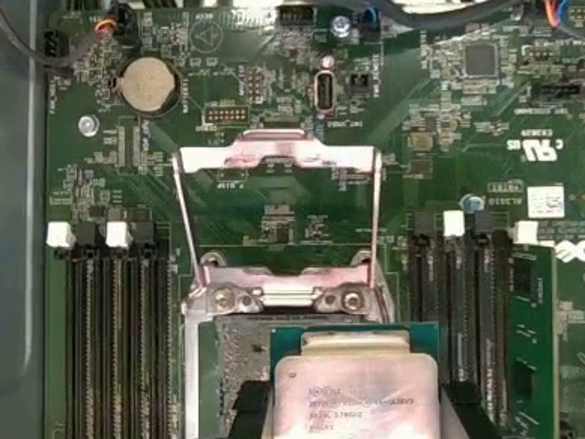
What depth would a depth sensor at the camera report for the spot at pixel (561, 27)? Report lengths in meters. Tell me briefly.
About 0.195 meters.

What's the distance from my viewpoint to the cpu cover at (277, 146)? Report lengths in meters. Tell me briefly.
Close to 0.217 meters.

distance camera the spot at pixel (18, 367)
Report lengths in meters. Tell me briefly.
That's 0.215 meters.

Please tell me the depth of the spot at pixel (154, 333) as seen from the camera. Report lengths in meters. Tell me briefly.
Its depth is about 0.221 meters.

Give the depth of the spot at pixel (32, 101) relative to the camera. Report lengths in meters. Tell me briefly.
Close to 0.220 meters.

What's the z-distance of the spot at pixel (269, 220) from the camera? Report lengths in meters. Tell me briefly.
It's roughly 0.220 meters from the lens.

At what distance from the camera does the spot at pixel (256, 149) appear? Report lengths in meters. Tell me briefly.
The spot at pixel (256, 149) sits about 0.217 meters away.

